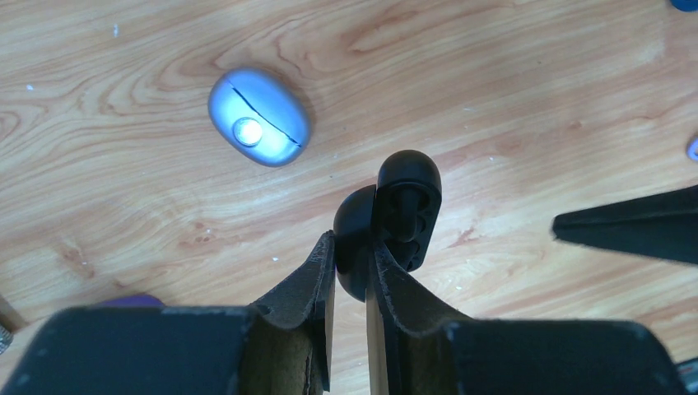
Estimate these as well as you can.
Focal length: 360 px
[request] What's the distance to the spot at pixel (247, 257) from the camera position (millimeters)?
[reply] 262 millimetres
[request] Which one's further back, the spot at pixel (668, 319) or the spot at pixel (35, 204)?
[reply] The spot at pixel (668, 319)
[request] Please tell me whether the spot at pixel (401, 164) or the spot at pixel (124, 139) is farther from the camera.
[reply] The spot at pixel (124, 139)
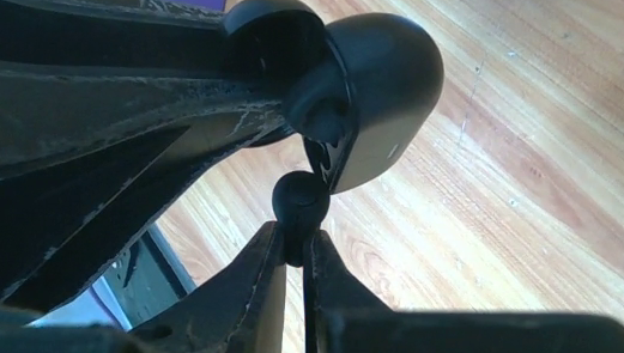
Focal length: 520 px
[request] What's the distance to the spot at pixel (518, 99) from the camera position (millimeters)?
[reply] 188 millimetres
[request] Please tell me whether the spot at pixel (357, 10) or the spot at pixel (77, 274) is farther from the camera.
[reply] The spot at pixel (357, 10)
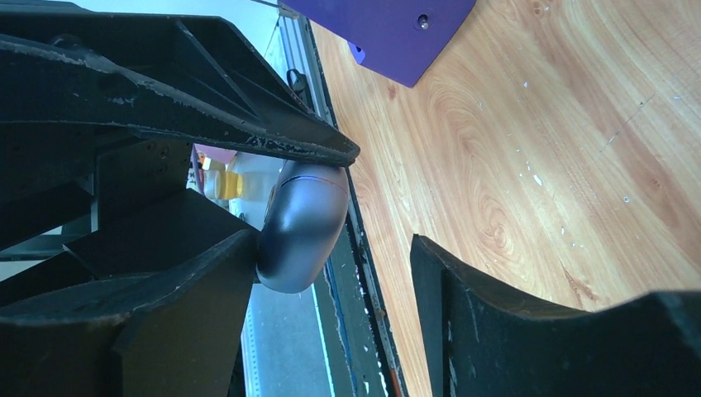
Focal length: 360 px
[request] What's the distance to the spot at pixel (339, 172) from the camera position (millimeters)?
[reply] 132 millimetres
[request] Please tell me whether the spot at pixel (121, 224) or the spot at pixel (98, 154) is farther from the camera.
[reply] The spot at pixel (121, 224)
